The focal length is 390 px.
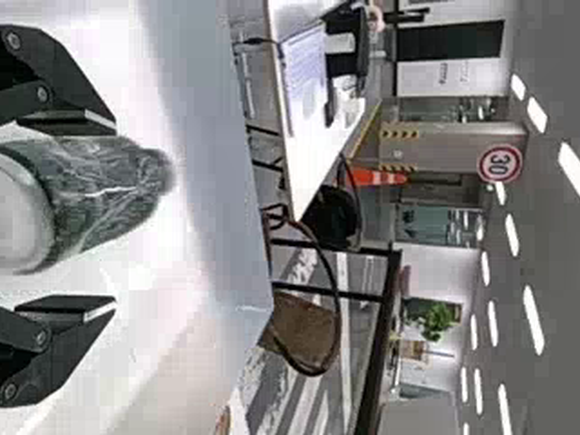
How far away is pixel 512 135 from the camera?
22.337ft

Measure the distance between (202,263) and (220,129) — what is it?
164 mm

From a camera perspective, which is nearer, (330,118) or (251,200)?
(251,200)

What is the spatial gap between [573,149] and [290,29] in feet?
16.734

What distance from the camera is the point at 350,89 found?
5.216ft

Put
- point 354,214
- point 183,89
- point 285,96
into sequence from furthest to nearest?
point 354,214, point 285,96, point 183,89

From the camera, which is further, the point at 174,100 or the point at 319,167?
the point at 319,167

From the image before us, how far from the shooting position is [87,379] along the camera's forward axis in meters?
0.299

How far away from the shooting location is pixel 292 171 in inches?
42.44

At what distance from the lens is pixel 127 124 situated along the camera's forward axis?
326mm

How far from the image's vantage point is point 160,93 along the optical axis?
0.354 meters

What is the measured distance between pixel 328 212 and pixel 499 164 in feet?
11.522

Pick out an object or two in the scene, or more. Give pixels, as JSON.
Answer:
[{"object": "dark bottle", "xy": [100, 191]}]

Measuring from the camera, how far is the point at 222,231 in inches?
16.38

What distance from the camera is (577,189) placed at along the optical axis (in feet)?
14.930

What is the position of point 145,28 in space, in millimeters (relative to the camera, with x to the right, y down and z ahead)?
(-121, -159, 324)

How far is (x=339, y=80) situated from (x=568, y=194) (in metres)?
4.699

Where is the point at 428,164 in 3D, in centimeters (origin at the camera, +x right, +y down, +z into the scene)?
(260.9, -101.1, 744.1)
